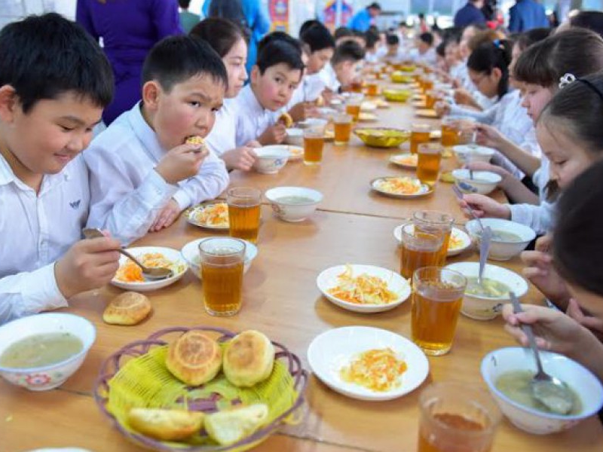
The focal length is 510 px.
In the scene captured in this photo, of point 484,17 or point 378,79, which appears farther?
point 484,17

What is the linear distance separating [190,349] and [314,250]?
0.73 m

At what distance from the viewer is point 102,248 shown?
1.20 meters

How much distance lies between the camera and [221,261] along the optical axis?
1201 mm

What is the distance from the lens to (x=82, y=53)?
1.45 metres

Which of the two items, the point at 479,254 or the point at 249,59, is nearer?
the point at 479,254

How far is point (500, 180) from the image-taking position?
2.35 m

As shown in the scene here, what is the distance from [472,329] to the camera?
1.24 metres

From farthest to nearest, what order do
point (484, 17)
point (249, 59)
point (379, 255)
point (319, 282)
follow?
point (484, 17) → point (249, 59) → point (379, 255) → point (319, 282)

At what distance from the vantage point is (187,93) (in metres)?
2.05

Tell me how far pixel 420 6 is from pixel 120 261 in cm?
2078

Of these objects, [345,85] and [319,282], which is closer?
[319,282]

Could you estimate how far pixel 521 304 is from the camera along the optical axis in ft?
3.94

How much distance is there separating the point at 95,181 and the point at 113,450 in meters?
1.34

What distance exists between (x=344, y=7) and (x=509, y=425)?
15.3 metres

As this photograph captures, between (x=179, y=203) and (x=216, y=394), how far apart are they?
3.52ft

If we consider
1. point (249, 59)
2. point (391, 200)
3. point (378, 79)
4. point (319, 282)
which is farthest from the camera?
point (378, 79)

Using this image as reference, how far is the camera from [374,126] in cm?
387

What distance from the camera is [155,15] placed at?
127 inches

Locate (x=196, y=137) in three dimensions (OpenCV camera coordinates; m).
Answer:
(-0.43, -0.36, 2.06)

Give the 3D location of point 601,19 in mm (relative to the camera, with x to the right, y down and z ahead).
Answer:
(1656, -1144, 2896)

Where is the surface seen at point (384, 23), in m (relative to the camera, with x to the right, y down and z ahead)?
(3.08, -7.60, 19.23)

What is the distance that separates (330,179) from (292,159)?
0.40 metres
